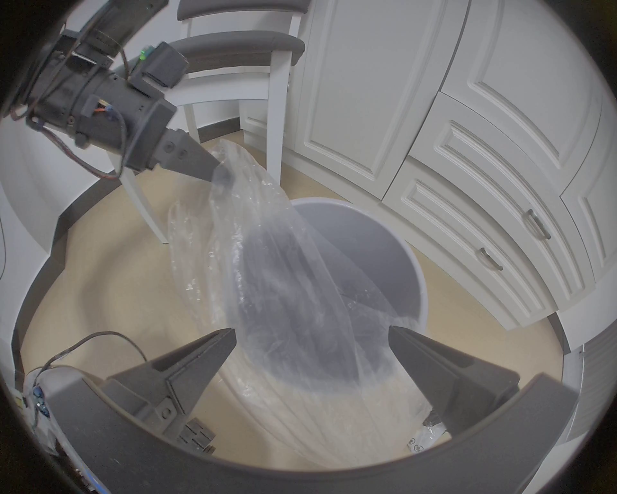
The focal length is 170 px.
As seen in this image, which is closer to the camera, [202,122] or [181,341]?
[181,341]

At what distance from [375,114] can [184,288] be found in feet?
2.20

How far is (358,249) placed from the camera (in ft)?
0.89

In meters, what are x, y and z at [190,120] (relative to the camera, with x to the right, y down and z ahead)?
(-0.419, -0.449, 0.420)

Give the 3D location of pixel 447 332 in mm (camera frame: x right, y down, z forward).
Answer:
(416, 254, 374)

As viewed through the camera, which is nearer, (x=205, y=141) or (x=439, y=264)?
(x=439, y=264)

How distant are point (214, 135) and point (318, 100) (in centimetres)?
72.8

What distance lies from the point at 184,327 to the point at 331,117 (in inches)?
27.69

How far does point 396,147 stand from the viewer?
0.38 metres

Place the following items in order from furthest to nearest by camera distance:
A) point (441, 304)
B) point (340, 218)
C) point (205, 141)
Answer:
point (205, 141)
point (441, 304)
point (340, 218)

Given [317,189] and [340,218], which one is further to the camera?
[317,189]

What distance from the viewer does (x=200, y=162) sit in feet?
0.32

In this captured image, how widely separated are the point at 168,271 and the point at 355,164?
25.48 inches

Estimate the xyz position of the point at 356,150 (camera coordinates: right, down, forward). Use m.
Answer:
(0.150, -0.306, 0.468)

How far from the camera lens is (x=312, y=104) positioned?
0.44 m

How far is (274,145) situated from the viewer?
0.24 meters

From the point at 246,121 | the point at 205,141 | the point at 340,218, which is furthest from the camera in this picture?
the point at 205,141

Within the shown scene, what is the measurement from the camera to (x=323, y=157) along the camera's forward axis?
562 millimetres

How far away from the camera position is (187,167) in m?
0.09

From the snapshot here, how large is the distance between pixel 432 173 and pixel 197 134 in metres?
0.79

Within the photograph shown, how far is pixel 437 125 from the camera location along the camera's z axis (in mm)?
273

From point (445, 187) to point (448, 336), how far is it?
426 mm

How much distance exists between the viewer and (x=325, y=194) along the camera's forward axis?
627mm
